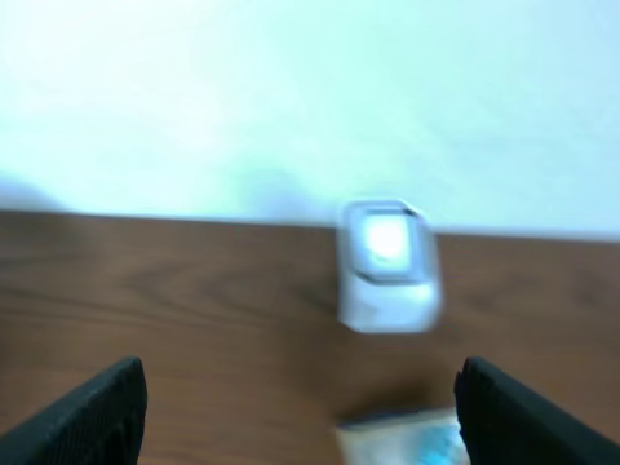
Query: Along the viewing direction, how far away is the spot at (522, 109)?
Result: 40.5 cm
Query: Can you tell how far the spot at (302, 302) is from the camera?
Result: 47.5 cm
Query: which is deeper the spot at (120, 203) or the spot at (246, 79)
Result: The spot at (120, 203)
Query: How far is the spot at (207, 114) from where the picture was taken?
Result: 41.1 cm
Query: Find the depth of the spot at (184, 114).
Result: 41.2 cm
Query: Report the depth value at the spot at (497, 103).
Result: 40.1 cm
Query: Let me check the distance from the spot at (184, 114) to the spot at (246, 79).
Result: 7.6 cm
